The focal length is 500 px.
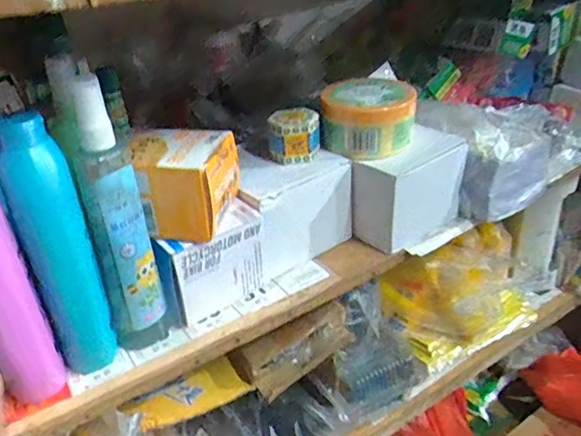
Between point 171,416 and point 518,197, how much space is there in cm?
43.2

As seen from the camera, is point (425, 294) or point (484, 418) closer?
point (425, 294)

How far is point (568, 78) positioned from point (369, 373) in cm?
52.4

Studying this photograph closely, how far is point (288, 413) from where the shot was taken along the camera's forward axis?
580 mm

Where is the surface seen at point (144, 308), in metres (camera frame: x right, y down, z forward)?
(-0.118, 0.073, 0.395)

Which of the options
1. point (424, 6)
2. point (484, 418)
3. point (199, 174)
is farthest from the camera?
point (484, 418)

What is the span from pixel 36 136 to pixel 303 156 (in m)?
0.257

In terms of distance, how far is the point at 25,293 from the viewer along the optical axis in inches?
12.79

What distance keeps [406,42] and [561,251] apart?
45.2cm

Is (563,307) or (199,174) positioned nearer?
(199,174)

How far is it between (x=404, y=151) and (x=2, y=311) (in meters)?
0.389

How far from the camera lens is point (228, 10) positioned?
0.682 m

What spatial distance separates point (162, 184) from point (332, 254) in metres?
0.214

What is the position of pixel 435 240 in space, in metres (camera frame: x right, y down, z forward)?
(0.150, 0.023, 0.532)

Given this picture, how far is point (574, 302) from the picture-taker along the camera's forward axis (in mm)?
878

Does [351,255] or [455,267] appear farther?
[455,267]

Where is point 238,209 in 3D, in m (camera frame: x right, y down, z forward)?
(-0.047, -0.008, 0.447)

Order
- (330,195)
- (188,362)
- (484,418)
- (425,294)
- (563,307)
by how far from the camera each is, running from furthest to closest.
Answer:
(484,418)
(563,307)
(425,294)
(330,195)
(188,362)

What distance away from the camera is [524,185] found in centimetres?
57.6

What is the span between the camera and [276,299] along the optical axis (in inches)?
18.27

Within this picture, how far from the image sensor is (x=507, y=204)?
22.32 inches

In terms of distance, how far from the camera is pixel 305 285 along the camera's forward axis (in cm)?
47.9

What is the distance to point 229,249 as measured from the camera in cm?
42.7
